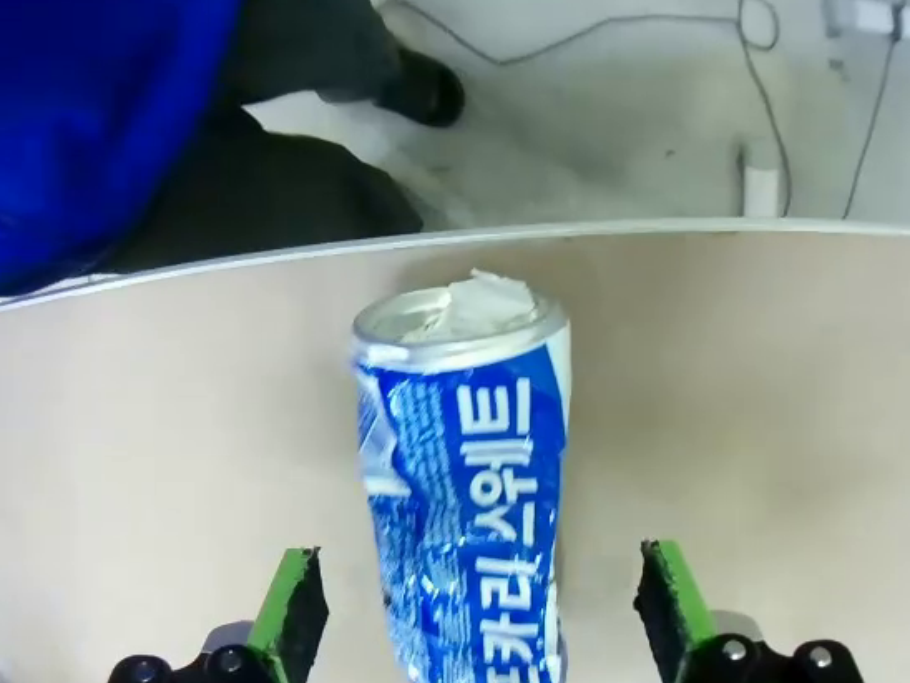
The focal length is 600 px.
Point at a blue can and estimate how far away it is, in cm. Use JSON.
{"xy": [464, 404], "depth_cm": 12.5}
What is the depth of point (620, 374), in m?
0.17
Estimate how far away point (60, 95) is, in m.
0.18
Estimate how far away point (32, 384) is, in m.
0.20
